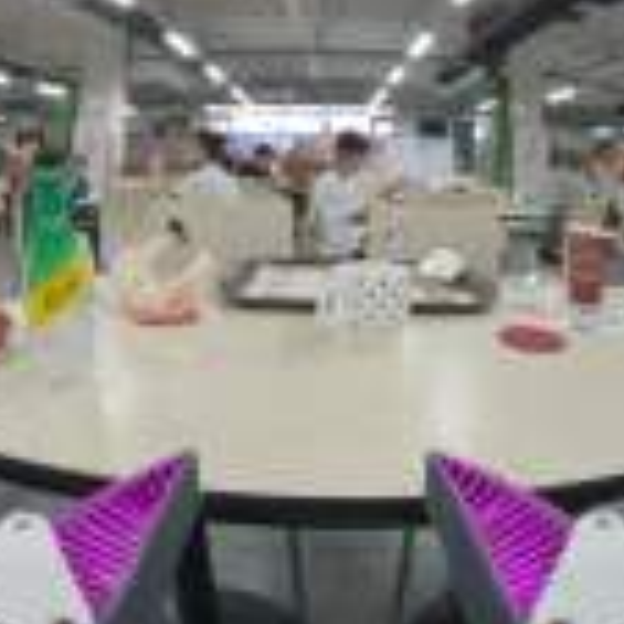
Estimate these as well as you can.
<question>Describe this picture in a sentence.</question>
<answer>A pale table in a busy food court holds a bottle, a crumpled bag, a tray, a mug and a paper cup, with people seated in the background and two purple-lined gripper fingers in front.</answer>
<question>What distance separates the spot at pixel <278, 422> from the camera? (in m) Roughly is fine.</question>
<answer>0.37 meters</answer>
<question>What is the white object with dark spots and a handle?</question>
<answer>It is a mug with a dark spotted pattern.</answer>
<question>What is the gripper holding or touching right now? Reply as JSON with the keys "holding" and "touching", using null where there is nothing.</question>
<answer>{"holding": null, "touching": null}</answer>
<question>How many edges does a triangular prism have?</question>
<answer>Nine edges</answer>
